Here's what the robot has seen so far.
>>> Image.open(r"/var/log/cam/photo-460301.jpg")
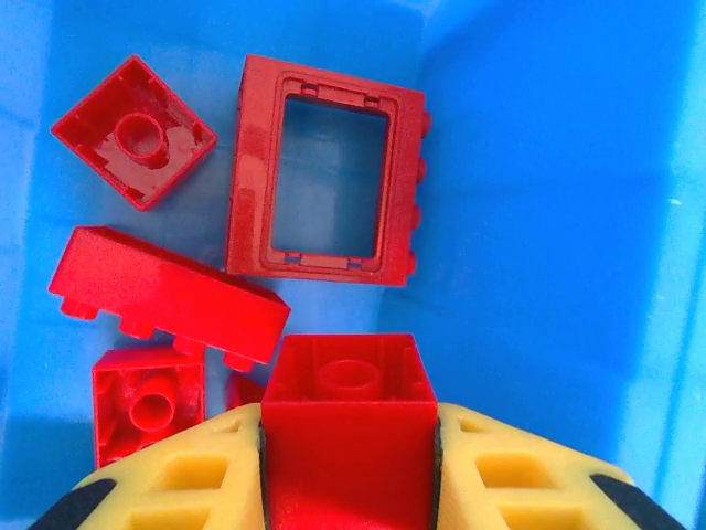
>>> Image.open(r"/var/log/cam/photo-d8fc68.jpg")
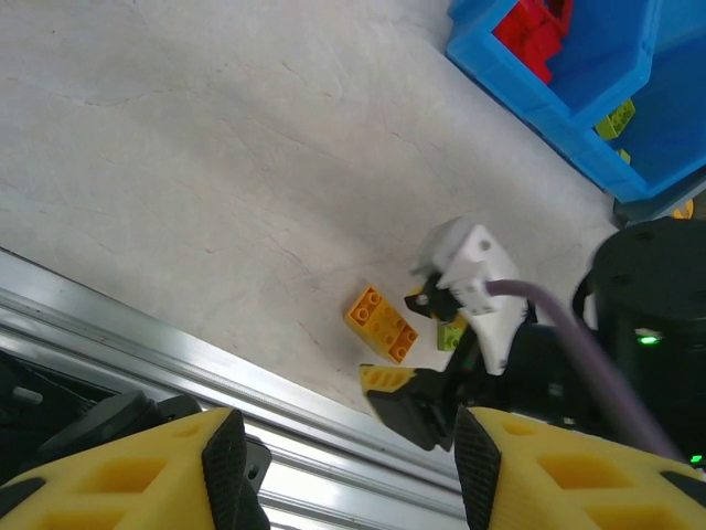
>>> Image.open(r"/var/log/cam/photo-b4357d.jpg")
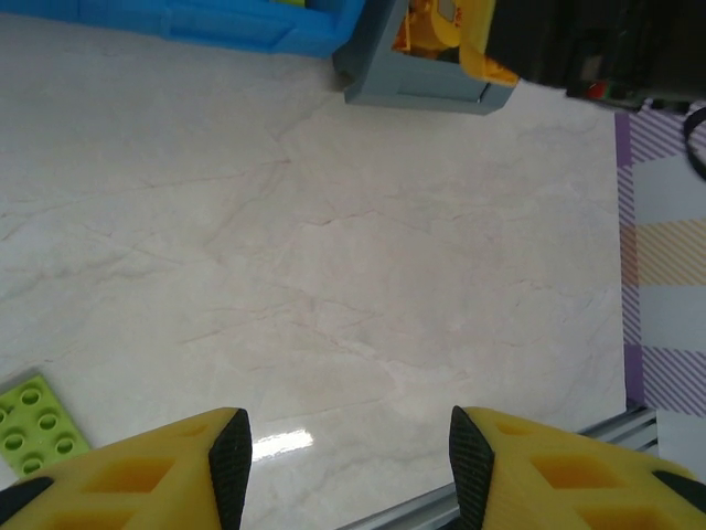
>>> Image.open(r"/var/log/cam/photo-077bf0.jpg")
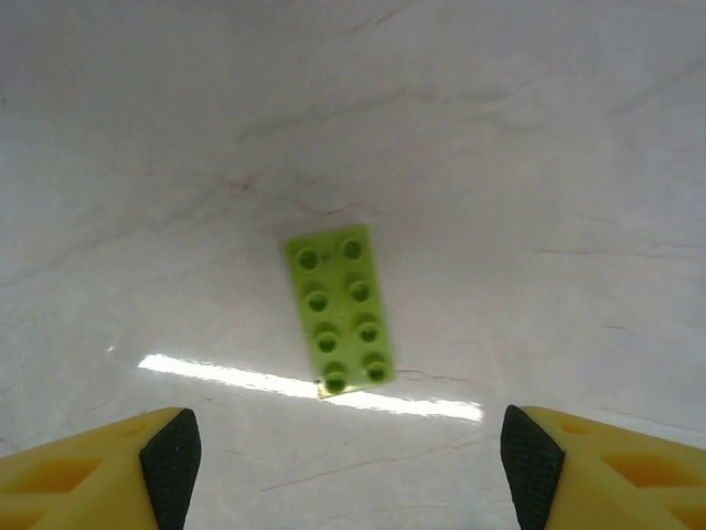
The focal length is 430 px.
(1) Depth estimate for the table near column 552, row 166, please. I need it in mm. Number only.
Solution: 176
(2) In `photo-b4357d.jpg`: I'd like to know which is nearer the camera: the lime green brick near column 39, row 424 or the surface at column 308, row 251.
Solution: lime green brick near column 39, row 424
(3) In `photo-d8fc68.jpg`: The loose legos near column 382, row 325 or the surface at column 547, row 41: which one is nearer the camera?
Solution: loose legos near column 382, row 325
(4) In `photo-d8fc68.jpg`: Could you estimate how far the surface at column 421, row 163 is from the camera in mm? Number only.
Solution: 397
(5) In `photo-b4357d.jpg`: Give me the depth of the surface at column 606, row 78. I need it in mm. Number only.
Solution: 175
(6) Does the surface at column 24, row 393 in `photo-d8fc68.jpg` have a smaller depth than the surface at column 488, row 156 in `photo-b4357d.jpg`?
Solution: yes
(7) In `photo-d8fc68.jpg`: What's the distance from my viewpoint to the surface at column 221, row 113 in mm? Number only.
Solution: 307
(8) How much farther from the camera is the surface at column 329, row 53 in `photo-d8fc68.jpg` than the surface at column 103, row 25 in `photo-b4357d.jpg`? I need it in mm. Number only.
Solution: 123
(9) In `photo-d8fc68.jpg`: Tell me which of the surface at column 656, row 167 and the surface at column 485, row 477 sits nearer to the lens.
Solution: surface at column 485, row 477
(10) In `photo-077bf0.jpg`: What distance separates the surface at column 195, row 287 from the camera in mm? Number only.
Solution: 165
